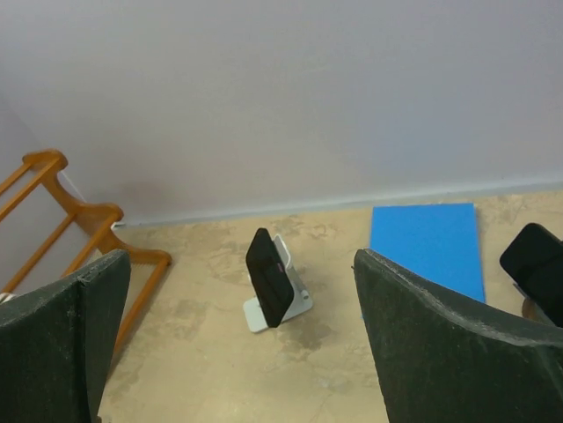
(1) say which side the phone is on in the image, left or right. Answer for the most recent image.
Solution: right
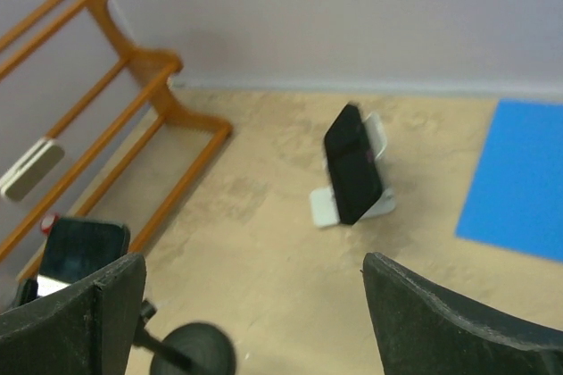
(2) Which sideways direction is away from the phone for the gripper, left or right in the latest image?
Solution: right
